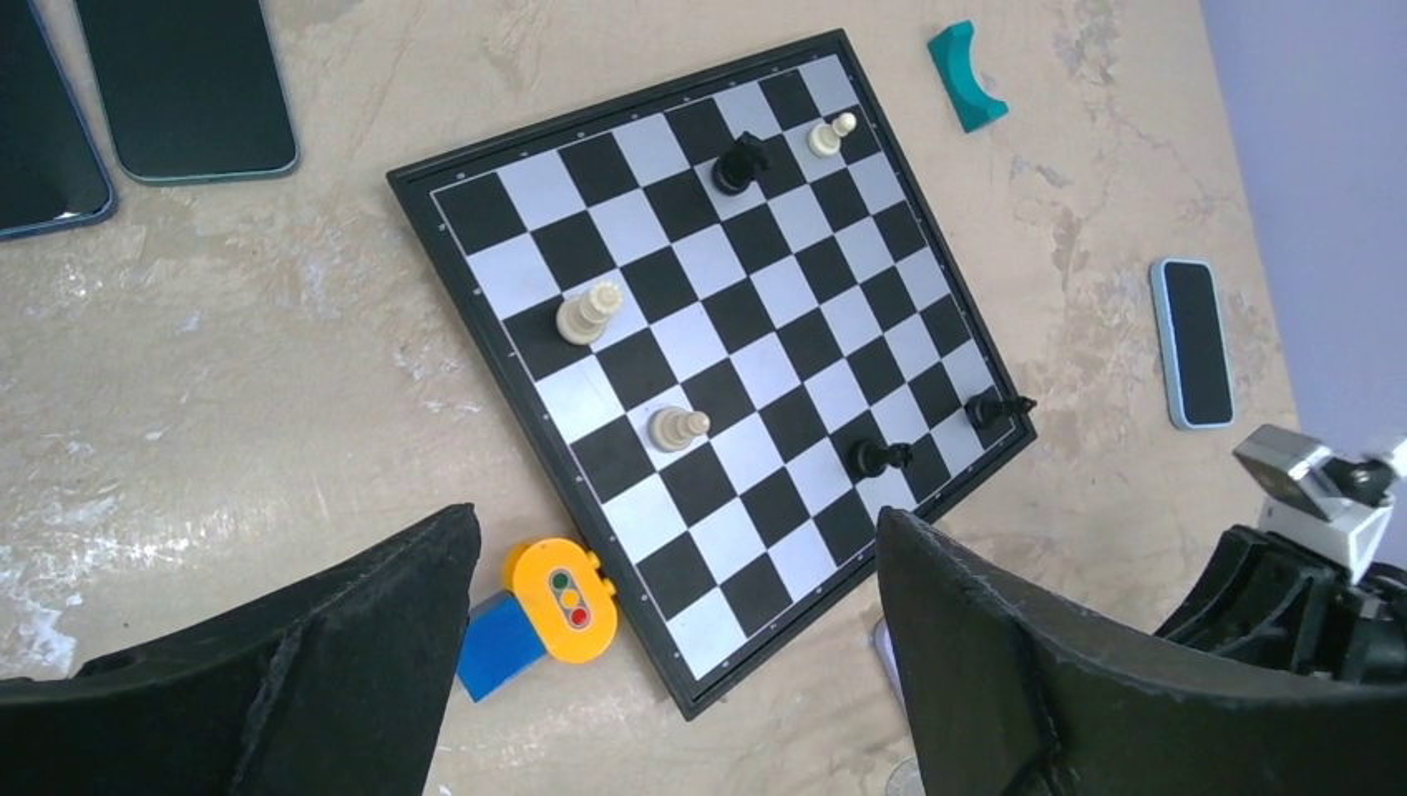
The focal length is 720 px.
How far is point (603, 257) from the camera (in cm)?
38.4
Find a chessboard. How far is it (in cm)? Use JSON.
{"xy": [798, 327], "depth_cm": 43.2}
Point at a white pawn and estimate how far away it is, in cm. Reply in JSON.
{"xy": [823, 140], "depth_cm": 44.9}
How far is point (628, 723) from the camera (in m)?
0.379
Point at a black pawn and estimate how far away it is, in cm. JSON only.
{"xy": [745, 158], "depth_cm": 39.5}
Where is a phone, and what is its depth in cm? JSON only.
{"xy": [178, 50], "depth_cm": 32.3}
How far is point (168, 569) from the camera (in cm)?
30.3
